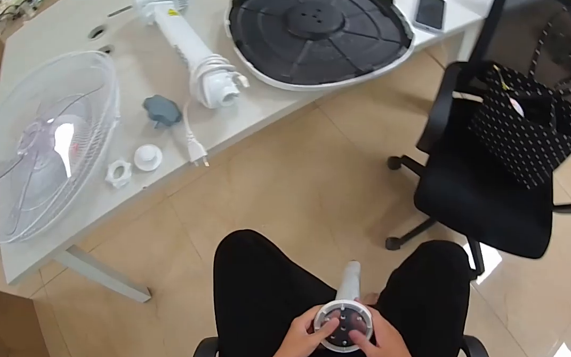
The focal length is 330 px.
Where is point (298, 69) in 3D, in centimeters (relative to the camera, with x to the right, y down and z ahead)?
(2.2, -20.8, 60.4)

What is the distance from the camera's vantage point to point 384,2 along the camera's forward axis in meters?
0.688

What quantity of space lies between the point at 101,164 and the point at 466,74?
1025 mm

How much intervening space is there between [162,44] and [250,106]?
31.3 cm

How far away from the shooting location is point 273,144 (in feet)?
4.563

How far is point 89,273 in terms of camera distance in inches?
41.71

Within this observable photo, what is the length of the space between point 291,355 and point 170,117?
46.2 centimetres

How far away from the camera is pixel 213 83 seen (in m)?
0.551

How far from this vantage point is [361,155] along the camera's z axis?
4.548 feet

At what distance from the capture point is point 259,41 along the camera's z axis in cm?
65.9

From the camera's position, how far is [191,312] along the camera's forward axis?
3.809 ft

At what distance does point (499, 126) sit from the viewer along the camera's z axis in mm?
778

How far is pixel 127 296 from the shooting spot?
3.934 feet

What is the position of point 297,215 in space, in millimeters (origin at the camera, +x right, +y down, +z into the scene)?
(49, 151, 1321)

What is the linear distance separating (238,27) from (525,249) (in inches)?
39.09

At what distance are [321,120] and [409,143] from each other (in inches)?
16.19

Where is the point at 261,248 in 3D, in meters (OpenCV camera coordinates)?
(-0.048, 0.138, 0.639)
